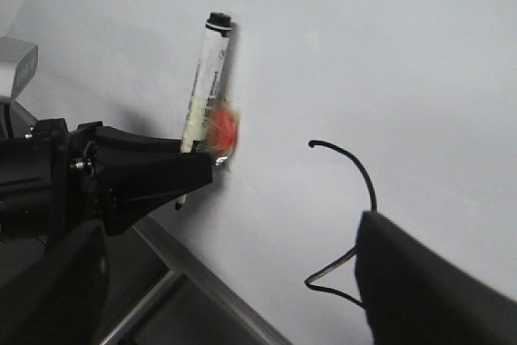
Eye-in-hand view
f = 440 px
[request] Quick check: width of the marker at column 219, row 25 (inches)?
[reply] 0.6 inches
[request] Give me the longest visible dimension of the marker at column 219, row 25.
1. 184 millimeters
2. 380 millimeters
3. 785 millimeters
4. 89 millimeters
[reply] 4.
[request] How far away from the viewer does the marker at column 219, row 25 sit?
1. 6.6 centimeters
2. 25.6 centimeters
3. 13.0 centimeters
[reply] 2.
